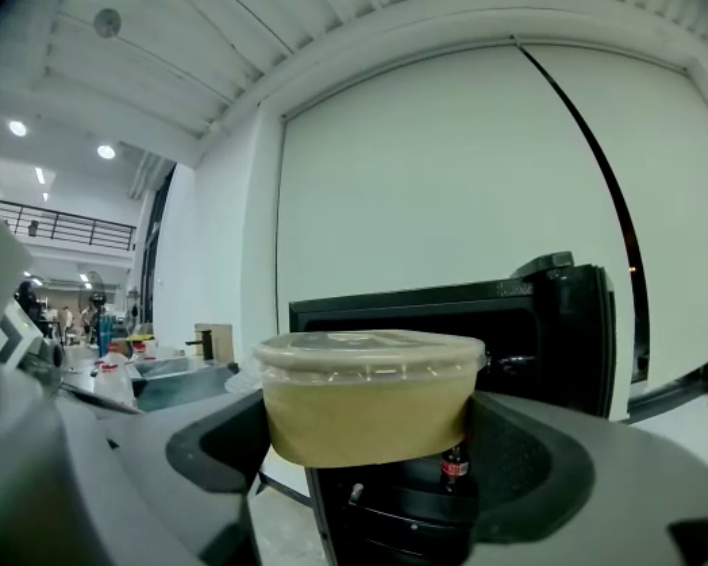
depth of the tan lidded container near (369, 396) (m): 0.057
the spot at (330, 270)/the spot at (265, 216) closer to camera: spot at (330, 270)
closer one (the spot at (329, 210), the spot at (304, 319)): spot at (304, 319)
red cap in view: yes
